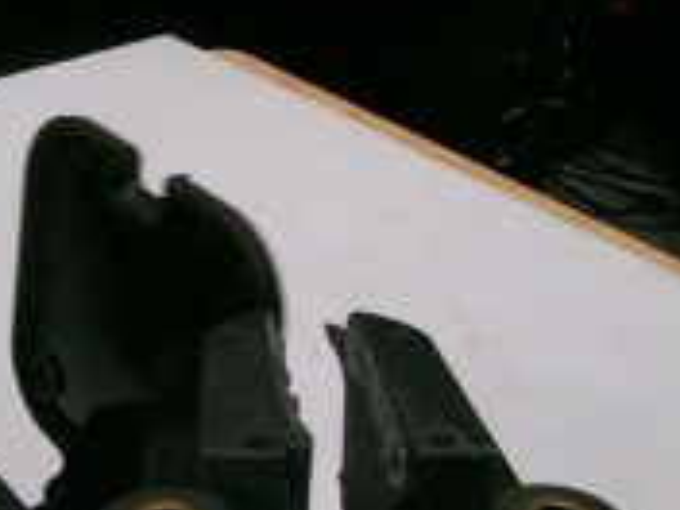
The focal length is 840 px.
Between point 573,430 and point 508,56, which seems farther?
point 508,56

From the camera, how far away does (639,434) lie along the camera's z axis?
13.31 inches

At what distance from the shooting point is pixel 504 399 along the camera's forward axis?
13.54 inches

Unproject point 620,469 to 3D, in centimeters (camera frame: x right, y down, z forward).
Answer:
(10.3, 8.0, 32.1)

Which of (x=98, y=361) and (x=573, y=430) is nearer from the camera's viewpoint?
(x=98, y=361)

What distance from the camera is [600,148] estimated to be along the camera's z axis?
2081 mm

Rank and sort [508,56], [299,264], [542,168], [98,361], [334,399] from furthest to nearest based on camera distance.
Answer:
[542,168] → [508,56] → [299,264] → [334,399] → [98,361]

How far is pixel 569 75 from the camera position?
1.926 metres

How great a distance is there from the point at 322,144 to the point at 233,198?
85 mm

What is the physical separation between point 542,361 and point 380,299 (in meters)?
0.075

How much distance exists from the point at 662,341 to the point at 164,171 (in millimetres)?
264

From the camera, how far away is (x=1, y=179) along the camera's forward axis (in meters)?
0.435

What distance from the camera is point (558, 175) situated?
6.425 feet

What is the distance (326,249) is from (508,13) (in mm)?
1287

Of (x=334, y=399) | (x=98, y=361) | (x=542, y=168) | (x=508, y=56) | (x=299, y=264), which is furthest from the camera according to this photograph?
(x=542, y=168)

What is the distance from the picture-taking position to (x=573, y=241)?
0.454 m

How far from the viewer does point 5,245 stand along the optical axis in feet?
1.266

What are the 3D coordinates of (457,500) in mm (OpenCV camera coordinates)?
(10, 21, 71)

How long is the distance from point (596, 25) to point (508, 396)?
173.1cm

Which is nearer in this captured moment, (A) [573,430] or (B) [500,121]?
(A) [573,430]

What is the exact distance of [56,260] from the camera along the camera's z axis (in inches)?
6.21

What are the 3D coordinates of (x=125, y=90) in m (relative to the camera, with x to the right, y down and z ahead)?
(-0.140, -0.106, 0.543)

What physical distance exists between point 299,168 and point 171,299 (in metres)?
0.347
